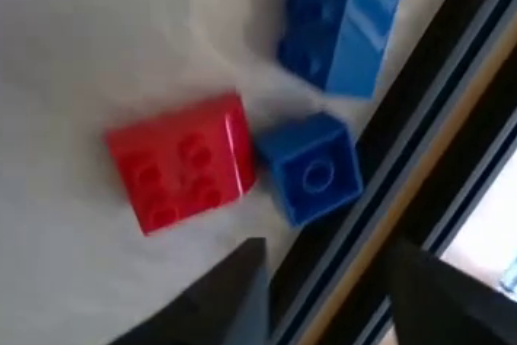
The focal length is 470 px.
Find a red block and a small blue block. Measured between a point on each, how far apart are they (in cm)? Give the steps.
Red block: at (184, 153), depth ≈ 15.0 cm
Small blue block: at (306, 147), depth ≈ 16.5 cm
Gap in the image plane ≈ 4.0 cm
Depth gap = 16.5 - 15.0 = 1.5 cm
Straight-line distance = sqrt(gap in the image plane^2 + depth gap^2) = sqrt(4.0^2 + 1.5^2) = 4.3 cm
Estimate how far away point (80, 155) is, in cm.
15.4
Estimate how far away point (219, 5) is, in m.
0.151
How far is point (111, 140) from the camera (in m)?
0.150
